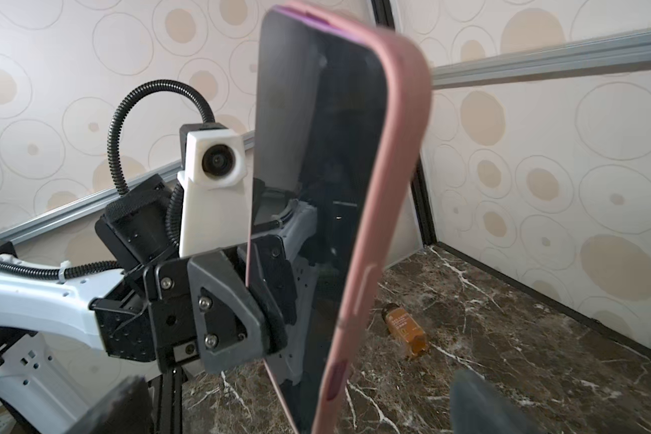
From the lens, the pink phone case at pixel (403, 61) is about 6.4 centimetres away.
To line the gripper up with the pink phone case at pixel (403, 61), it should move 2.1 centimetres right and 8.0 centimetres up.
